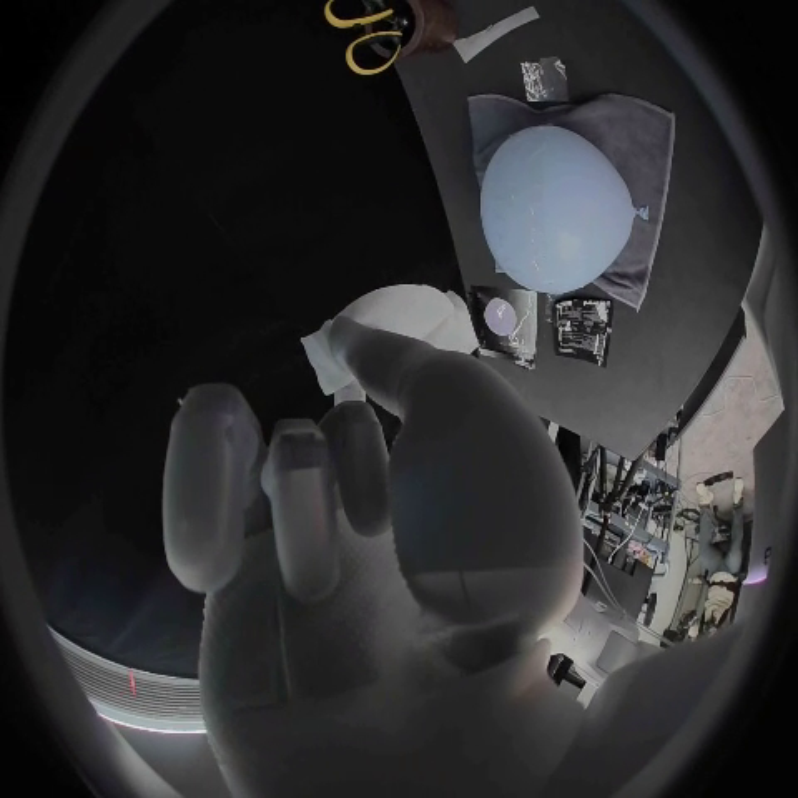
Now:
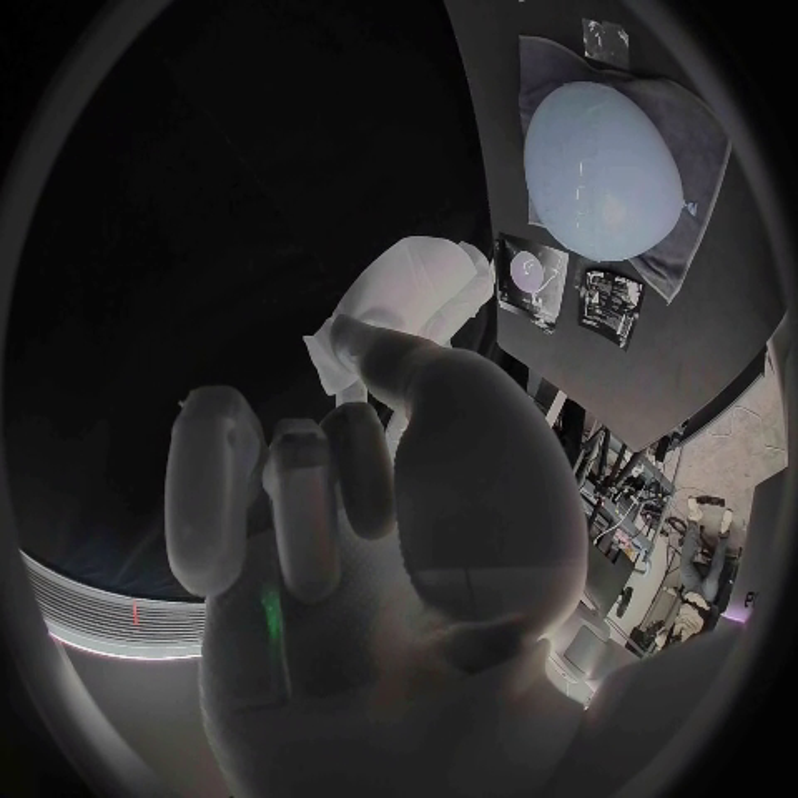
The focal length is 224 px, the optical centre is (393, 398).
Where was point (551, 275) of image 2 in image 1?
[523, 315]
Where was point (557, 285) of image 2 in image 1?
[531, 322]
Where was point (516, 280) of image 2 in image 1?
[491, 326]
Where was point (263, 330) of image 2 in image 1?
[255, 405]
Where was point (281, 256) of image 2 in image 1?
[269, 334]
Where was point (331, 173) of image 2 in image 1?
[312, 252]
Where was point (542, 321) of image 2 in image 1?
[522, 360]
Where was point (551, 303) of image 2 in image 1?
[527, 340]
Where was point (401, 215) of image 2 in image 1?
[379, 283]
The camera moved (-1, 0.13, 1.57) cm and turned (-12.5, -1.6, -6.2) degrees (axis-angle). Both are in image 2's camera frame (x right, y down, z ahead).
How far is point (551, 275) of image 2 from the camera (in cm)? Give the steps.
Match in image 1: (523, 315)
Lens distortion: too large to triangulate
Estimated depth: about 38.7 cm
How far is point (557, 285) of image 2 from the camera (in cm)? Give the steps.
Match in image 1: (531, 322)
Lens distortion: too large to triangulate
Estimated depth: about 38.9 cm
